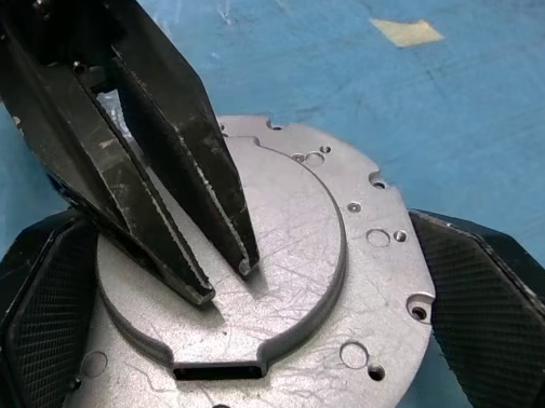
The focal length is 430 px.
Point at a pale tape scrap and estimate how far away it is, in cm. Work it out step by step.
Location: (406, 31)
Opposite edges: (379, 32), (442, 34)
Span in the image = √((442 − 379)² + (34 − 32)²) = 63 px
Real span ≈ 3.0 cm
Distance from the camera = focal length × real span / span in the image = 430 × 3.0 / 63 = 20.5 cm
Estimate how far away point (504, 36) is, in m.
0.205
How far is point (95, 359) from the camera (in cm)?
7.8
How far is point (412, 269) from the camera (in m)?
0.084
